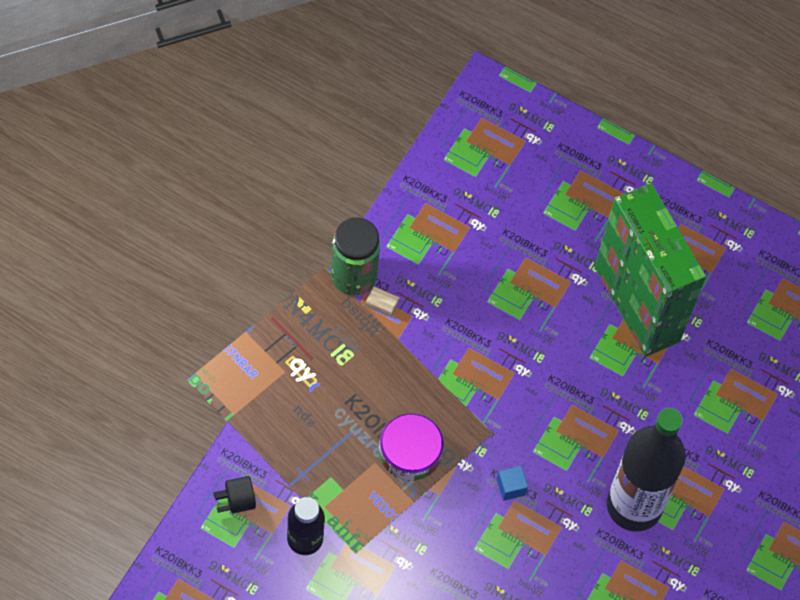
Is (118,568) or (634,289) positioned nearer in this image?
(634,289)

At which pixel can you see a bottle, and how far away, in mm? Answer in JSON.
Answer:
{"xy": [305, 526], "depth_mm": 3084}

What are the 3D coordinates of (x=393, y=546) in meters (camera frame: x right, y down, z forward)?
(-0.009, 0.323, 3.177)

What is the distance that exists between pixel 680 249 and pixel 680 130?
1.120m

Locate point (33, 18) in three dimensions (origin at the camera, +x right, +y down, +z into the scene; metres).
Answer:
(-0.564, -0.433, 3.739)

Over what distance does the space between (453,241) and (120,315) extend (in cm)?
85.8

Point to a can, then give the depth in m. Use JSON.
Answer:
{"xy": [411, 446], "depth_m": 3.199}

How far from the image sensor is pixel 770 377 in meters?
3.309

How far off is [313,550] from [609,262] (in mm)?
564

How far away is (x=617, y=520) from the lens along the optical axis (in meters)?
3.195

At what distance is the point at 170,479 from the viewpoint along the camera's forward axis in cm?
391.3

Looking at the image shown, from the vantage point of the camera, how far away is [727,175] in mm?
4203

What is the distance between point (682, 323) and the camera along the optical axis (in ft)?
10.683

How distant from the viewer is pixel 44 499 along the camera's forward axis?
388.7 centimetres

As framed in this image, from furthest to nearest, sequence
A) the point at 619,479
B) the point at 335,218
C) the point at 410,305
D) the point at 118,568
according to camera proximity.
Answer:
the point at 335,218 → the point at 118,568 → the point at 410,305 → the point at 619,479

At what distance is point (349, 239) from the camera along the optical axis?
3.223m

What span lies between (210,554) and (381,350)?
1.209 feet

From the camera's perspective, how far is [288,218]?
162.29 inches

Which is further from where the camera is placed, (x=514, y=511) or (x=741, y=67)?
(x=741, y=67)
